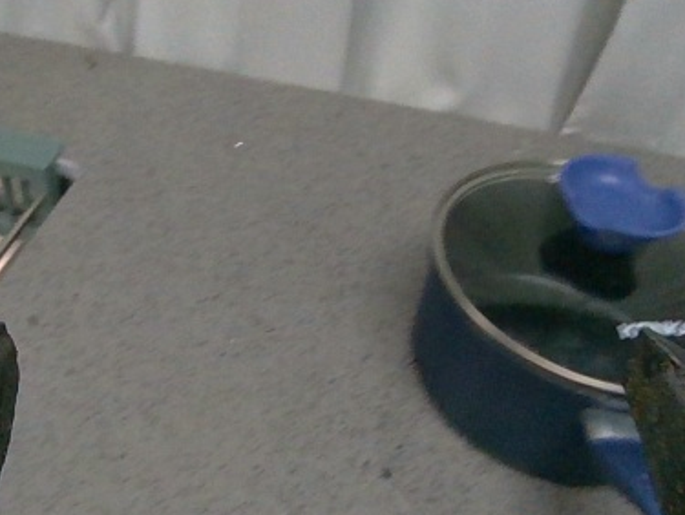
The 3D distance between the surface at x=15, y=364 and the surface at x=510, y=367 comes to 11.3 inches.
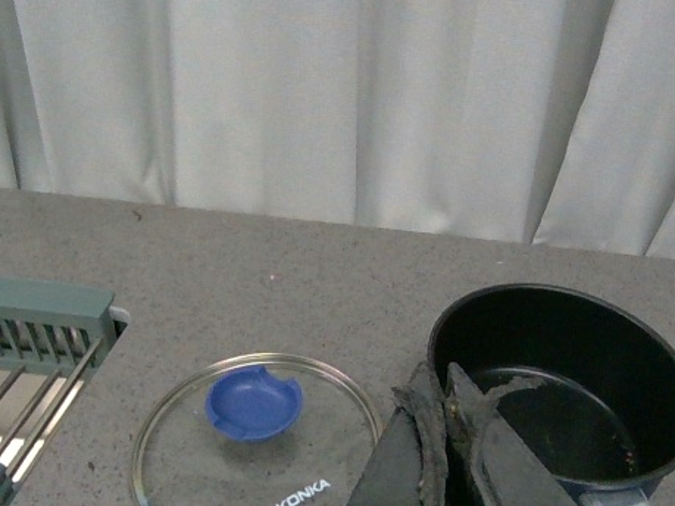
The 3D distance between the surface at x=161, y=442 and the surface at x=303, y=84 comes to 13.7 inches.
